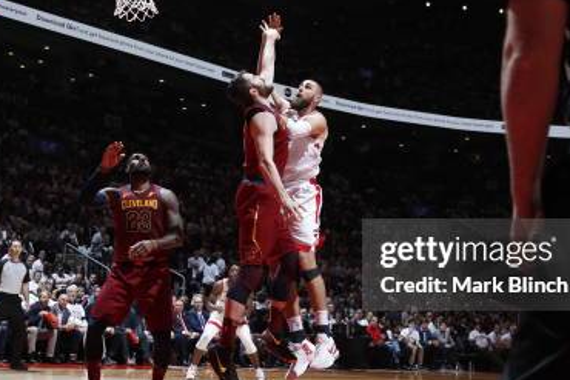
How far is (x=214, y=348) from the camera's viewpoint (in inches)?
244

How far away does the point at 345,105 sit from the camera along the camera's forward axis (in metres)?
26.1

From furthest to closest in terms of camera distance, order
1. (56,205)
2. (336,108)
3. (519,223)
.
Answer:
(336,108)
(56,205)
(519,223)

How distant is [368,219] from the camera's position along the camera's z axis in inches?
1097

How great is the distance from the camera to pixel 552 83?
1563mm

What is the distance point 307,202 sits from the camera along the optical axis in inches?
245

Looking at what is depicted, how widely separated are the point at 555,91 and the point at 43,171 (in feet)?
65.8

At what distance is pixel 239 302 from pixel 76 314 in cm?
860

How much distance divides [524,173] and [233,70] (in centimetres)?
2254

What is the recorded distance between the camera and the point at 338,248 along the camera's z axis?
2546cm

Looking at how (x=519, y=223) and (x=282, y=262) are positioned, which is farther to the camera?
(x=282, y=262)

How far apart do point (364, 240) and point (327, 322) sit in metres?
20.0

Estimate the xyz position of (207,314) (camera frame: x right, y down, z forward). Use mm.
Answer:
(-1499, 2400, 16046)

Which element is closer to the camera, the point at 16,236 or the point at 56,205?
the point at 16,236

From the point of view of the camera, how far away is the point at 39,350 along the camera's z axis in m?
14.1

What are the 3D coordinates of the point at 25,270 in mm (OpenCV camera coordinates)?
(-3764, 1160, 12031)

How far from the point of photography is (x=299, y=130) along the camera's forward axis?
6161mm

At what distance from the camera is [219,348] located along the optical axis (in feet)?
20.2

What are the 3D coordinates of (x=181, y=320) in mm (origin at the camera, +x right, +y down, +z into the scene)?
(-1887, 2372, 15111)

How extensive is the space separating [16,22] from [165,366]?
14567mm

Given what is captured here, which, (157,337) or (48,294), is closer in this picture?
(157,337)

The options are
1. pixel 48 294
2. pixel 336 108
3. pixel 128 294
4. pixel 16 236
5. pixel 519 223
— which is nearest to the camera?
pixel 519 223

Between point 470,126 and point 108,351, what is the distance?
16.7 metres
